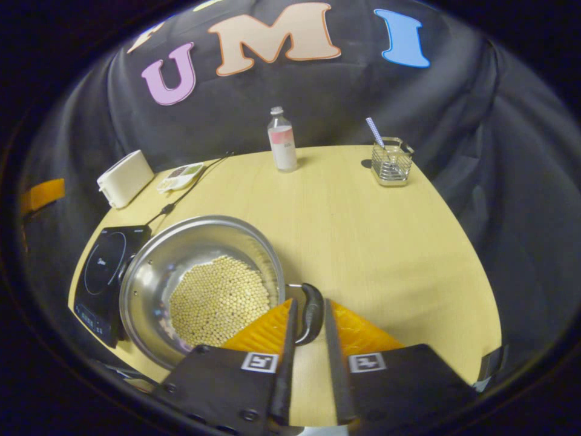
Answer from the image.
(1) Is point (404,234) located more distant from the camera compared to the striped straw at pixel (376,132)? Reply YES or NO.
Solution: NO
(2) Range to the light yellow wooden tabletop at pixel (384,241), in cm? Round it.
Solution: Roughly 30 centimetres
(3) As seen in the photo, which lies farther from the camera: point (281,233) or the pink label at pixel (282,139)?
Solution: The pink label at pixel (282,139)
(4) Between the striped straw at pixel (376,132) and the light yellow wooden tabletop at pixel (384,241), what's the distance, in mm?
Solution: Roughly 308 millimetres
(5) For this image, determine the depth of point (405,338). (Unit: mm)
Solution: Roughly 173 millimetres
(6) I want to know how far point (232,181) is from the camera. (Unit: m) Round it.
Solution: Roughly 0.54 metres
